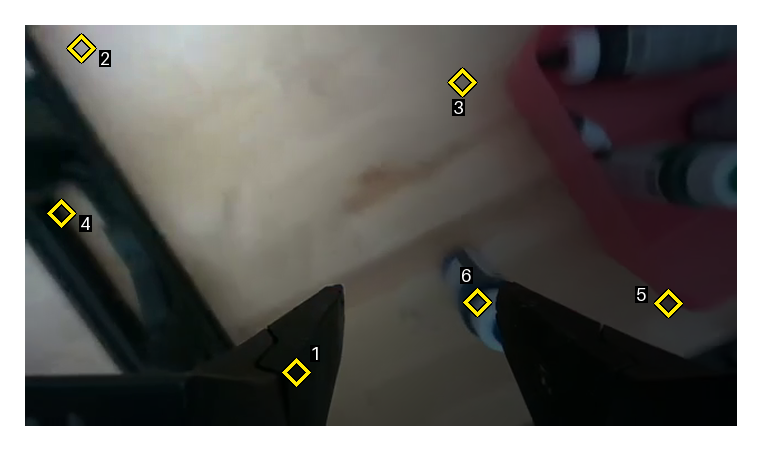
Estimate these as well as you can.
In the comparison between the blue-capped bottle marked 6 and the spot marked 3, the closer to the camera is the blue-capped bottle marked 6.
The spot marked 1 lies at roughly 66 mm from the camera.
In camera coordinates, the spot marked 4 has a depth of 265 mm.
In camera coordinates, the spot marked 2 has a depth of 249 mm.
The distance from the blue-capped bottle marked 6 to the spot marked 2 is 313 mm.
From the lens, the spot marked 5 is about 278 mm away.
